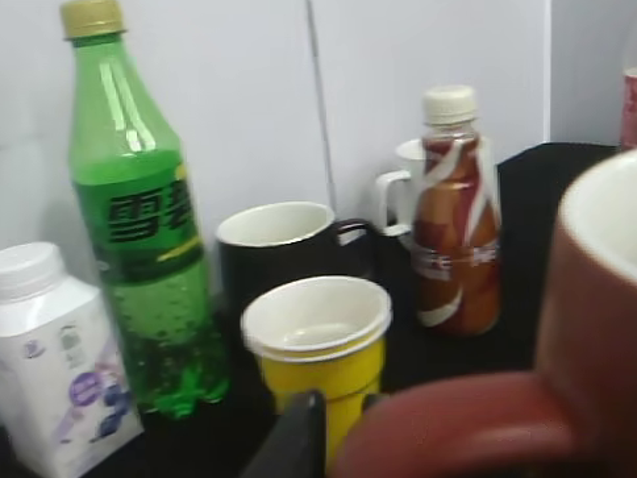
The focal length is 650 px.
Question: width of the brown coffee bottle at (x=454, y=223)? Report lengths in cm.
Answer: Roughly 5.7 centimetres.

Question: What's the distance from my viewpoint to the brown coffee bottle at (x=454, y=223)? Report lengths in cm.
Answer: About 41.3 centimetres.

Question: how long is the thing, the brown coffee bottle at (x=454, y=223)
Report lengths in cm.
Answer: Best guess, 16.1 centimetres.

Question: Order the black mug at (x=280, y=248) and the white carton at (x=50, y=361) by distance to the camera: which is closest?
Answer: The white carton is in front.

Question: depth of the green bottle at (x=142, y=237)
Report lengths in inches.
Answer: I'd say 13.5 inches.

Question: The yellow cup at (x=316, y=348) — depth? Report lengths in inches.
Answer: Looks like 11.5 inches.

